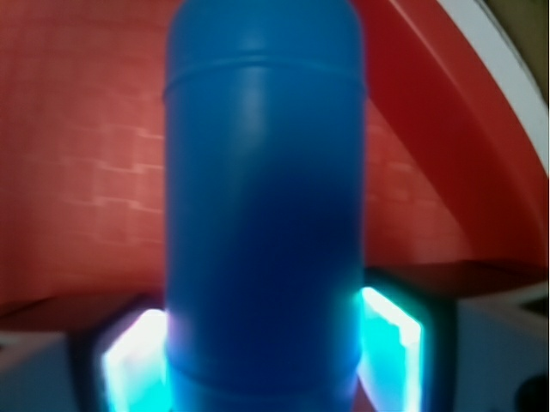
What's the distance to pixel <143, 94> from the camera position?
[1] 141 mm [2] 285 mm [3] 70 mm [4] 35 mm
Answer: [3] 70 mm
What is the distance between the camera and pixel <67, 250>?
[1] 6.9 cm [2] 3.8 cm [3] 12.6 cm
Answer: [1] 6.9 cm
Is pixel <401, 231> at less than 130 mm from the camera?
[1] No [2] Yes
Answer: [2] Yes
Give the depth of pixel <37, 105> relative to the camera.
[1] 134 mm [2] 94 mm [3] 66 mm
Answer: [3] 66 mm
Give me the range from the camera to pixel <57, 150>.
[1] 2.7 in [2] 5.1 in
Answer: [1] 2.7 in
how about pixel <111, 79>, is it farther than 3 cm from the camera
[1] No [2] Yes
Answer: [2] Yes
